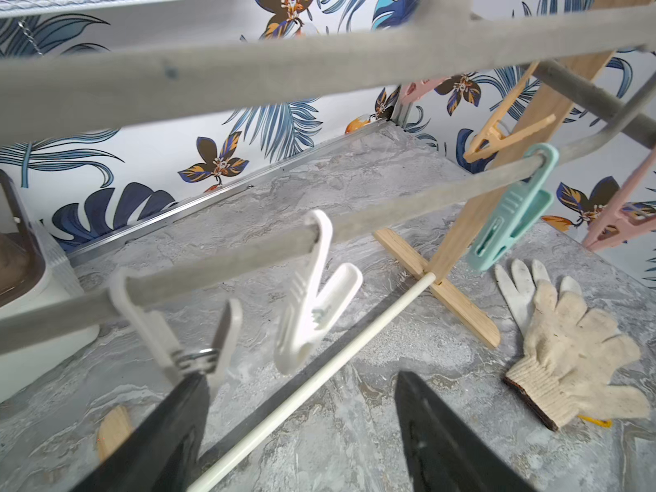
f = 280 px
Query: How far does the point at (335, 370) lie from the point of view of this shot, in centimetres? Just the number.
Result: 34.0
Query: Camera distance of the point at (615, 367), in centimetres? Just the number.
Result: 40.9
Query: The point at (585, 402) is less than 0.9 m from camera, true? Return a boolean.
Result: True
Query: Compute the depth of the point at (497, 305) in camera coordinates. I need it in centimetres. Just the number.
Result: 44.4
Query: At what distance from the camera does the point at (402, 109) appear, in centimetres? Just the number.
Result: 77.2
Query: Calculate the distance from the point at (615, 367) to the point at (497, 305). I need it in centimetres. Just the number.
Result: 14.6
